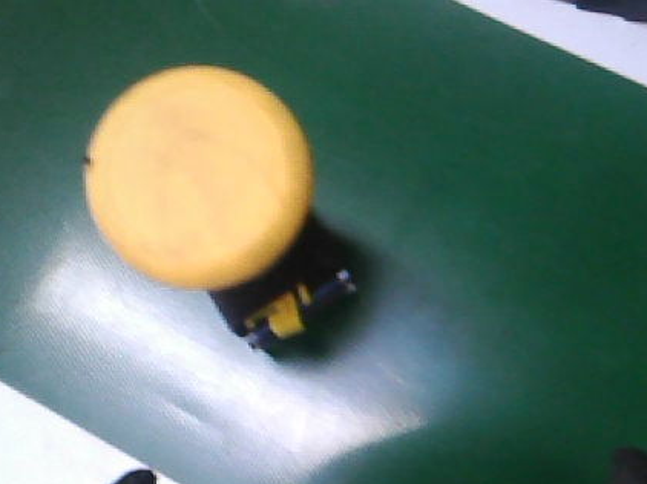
the button depth (from camera) (centimetres):
11.3
the button width (real) (centimetres):
3.4
